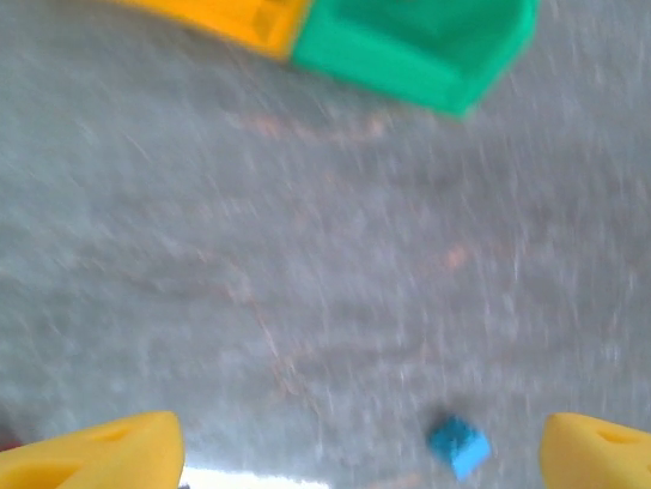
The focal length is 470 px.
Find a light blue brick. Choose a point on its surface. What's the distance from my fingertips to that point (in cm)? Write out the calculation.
Where the fingertips would meet: pixel (360, 434), depth ≈ 9.4 cm
Light blue brick: pixel (458, 446), depth ≈ 33.1 cm
Forward = object depth − fingertip depth = 33.1 − 9.4 = 23.7 cm
Right of the fingertips ≈ 7.3 cm
Down from the fingertips ≈ 9.7 cm
Straight-line distance = √(forward² + right² + down²) = √(23.7² + 7.3² + 9.7²) = 26.6 cm
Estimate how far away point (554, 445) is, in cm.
8.8
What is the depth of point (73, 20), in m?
0.233
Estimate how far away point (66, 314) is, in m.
0.243
